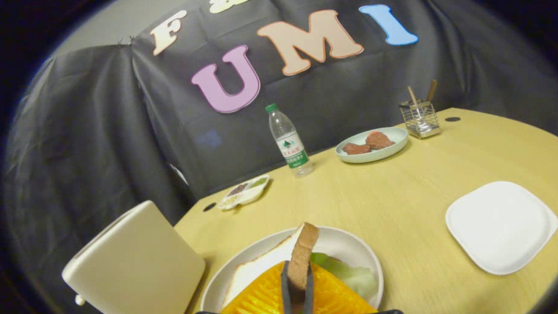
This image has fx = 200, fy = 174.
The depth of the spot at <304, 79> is 30 inches.
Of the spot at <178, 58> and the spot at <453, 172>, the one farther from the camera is the spot at <178, 58>.
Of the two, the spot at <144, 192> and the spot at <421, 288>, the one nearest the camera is the spot at <421, 288>.
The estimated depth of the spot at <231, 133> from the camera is 35 inches.
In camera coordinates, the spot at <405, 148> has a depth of 17 inches.
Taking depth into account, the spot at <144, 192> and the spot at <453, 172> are 41 inches apart.
